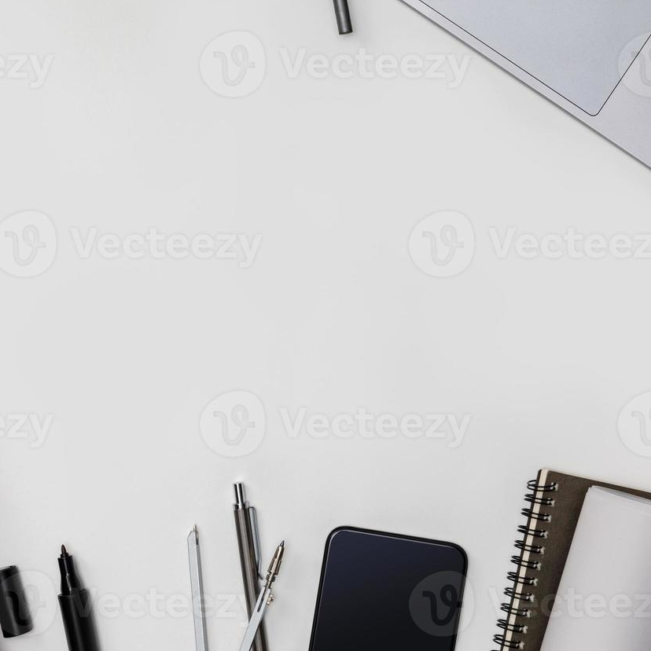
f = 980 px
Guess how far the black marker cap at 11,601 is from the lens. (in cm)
50.7 centimeters
